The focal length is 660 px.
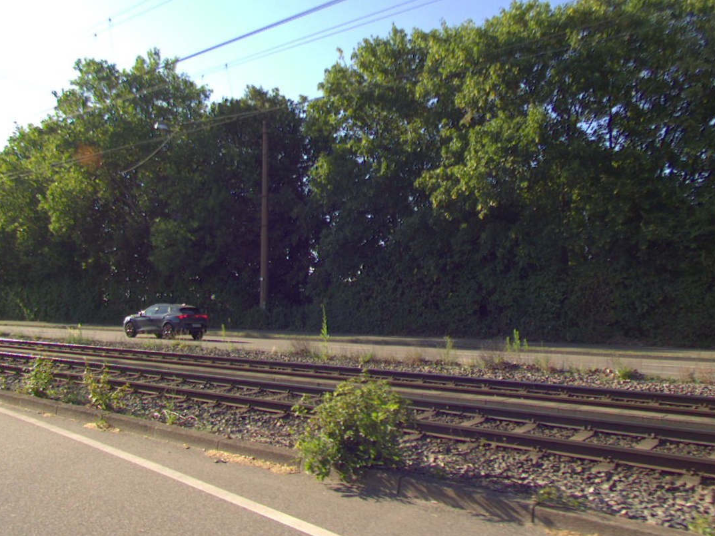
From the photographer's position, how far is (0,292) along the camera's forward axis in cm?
5637

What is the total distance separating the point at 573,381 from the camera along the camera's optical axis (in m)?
12.1

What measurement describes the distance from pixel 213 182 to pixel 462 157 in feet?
53.8

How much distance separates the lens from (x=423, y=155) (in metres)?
33.7

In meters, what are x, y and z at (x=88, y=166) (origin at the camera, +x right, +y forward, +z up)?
(-16.80, 40.76, 6.19)

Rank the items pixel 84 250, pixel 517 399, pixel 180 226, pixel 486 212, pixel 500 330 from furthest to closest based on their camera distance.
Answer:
pixel 84 250, pixel 180 226, pixel 486 212, pixel 500 330, pixel 517 399

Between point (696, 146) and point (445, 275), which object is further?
point (445, 275)

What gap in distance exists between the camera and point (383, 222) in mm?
33768

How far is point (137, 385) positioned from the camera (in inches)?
412

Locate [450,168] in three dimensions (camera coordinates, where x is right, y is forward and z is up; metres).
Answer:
(3.93, 28.81, 4.14)

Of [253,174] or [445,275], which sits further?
[253,174]

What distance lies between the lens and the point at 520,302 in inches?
1118

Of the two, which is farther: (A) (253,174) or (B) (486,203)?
(A) (253,174)

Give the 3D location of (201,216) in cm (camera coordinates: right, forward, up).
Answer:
(-925, 3884, 295)

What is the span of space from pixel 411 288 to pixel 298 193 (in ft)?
41.8

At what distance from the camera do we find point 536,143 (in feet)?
84.3

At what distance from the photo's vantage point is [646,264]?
26.1 metres

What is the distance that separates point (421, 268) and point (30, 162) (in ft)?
117

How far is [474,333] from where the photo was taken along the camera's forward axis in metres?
29.6

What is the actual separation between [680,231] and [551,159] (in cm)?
521

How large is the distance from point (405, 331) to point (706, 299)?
1256 centimetres

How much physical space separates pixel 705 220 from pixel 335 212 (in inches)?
783

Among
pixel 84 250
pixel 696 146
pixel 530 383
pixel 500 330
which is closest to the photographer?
pixel 530 383
